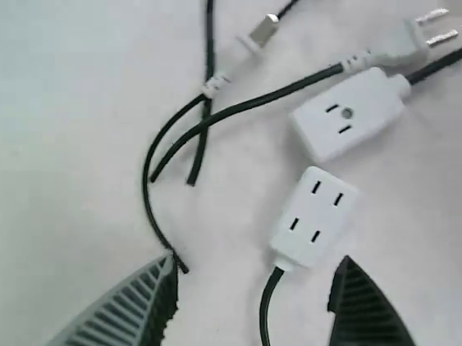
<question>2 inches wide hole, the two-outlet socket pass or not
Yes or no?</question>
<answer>Yes</answer>
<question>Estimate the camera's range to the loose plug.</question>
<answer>7.0 inches</answer>
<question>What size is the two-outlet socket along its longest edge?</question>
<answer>1.9 inches</answer>
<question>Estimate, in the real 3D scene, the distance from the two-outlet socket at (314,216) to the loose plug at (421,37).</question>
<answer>3.9 inches</answer>
